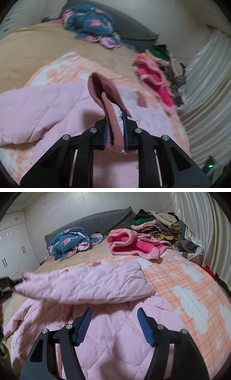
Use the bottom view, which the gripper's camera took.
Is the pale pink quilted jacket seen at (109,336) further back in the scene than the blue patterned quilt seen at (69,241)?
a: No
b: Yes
a
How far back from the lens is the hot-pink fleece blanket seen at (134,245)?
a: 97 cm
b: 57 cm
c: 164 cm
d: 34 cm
b
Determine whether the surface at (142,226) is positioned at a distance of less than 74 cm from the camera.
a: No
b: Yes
a
